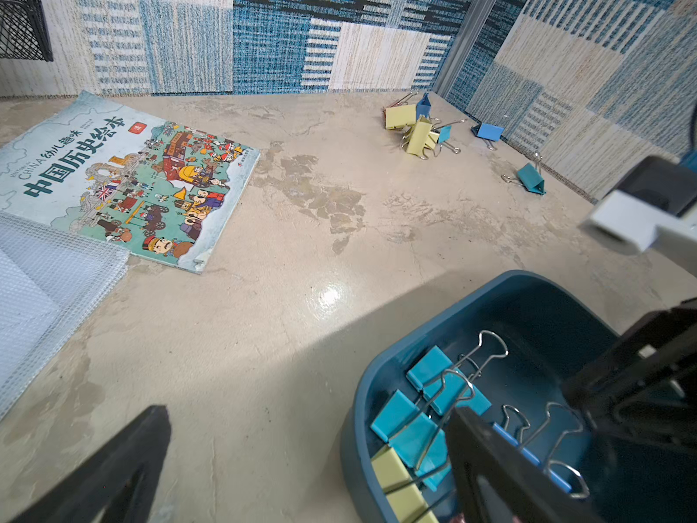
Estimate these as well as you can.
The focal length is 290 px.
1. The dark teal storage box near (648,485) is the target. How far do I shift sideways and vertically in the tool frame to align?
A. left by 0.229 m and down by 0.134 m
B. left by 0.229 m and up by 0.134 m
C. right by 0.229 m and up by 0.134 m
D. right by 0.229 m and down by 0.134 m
D. right by 0.229 m and down by 0.134 m
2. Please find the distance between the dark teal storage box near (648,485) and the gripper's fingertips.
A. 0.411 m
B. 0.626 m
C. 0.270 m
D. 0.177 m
C. 0.270 m
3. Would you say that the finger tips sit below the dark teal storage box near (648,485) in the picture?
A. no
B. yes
A. no
